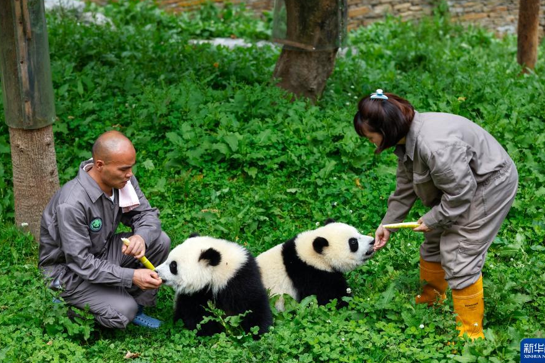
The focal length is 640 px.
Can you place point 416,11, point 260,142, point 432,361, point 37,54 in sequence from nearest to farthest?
point 432,361 → point 37,54 → point 260,142 → point 416,11

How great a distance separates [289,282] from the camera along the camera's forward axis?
178 inches

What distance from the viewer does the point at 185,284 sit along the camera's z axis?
4206 mm

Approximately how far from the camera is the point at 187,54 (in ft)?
27.8

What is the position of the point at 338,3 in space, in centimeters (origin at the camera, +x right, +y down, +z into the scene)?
(74, -200, 715)

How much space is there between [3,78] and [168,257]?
200 cm

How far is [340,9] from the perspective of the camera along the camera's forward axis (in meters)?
7.18

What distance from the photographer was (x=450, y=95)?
23.8ft

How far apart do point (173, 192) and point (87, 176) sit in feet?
5.89

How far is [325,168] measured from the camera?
602 centimetres

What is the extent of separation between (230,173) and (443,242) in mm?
2649

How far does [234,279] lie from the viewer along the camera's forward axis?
13.8 feet

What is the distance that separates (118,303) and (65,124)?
9.38ft

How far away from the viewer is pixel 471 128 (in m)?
3.81

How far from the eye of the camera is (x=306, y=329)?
156 inches

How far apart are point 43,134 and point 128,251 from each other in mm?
1550

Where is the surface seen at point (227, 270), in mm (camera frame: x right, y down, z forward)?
(-297, 587, 4200)

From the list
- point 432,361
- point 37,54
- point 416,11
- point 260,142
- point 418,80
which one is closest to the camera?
point 432,361

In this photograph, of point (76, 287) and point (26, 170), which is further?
point (26, 170)

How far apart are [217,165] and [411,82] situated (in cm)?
282

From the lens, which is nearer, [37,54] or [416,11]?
[37,54]

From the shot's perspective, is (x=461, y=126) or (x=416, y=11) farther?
(x=416, y=11)

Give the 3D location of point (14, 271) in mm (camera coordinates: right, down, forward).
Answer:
(-2022, 705, 4939)
